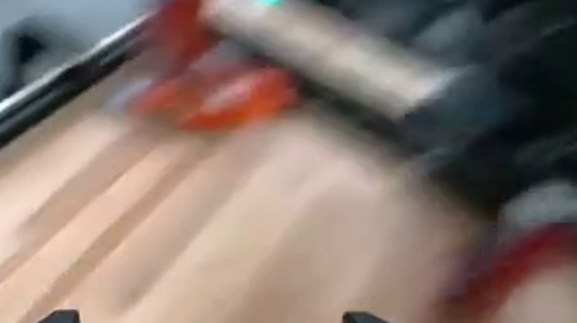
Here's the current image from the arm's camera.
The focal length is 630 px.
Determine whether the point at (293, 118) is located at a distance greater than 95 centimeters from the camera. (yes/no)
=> no
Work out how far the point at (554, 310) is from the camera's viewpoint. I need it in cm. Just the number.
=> 59.2
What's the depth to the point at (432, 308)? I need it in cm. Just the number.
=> 54.4
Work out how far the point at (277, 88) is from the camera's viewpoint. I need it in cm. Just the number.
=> 68.9
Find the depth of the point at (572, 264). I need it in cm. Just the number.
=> 65.0
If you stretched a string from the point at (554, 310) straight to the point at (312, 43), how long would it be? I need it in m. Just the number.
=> 0.392
